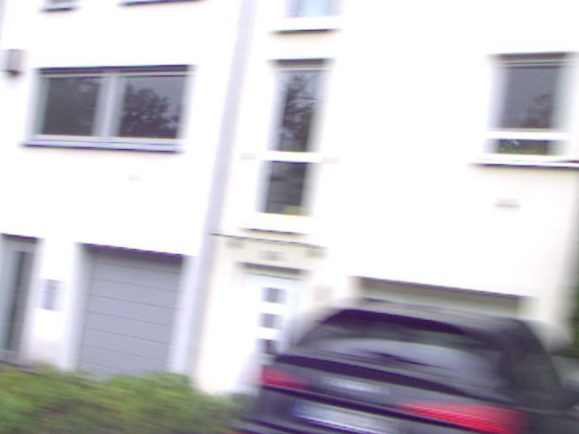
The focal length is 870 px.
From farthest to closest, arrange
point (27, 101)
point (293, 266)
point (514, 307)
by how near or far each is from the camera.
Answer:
point (27, 101) > point (293, 266) > point (514, 307)

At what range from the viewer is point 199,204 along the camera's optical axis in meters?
12.9

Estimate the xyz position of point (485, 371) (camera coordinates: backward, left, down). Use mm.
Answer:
(-5008, -1103, 853)

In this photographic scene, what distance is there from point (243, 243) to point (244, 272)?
412mm

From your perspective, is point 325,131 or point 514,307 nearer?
point 514,307

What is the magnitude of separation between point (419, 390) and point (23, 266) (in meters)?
11.0

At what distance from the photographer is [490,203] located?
10.9 m

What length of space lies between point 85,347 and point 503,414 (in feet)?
33.1

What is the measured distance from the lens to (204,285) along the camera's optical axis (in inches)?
490

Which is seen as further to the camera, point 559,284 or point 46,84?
point 46,84

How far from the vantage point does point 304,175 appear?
12939mm

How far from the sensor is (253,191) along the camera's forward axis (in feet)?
41.3

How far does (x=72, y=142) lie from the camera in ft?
47.2

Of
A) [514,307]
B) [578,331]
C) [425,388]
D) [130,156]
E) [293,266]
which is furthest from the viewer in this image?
[130,156]

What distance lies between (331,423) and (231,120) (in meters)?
8.22

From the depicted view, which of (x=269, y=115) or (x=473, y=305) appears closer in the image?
(x=473, y=305)

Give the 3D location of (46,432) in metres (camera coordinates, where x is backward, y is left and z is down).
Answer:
(-7.25, 2.13, 1.81)

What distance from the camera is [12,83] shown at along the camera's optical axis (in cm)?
1511

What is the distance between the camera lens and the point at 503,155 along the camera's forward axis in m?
11.2

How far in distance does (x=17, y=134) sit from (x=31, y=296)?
2767 millimetres

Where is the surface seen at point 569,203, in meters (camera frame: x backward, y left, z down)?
(-10.53, -3.23, -0.12)

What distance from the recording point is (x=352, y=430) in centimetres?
495

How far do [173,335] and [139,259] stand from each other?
138cm
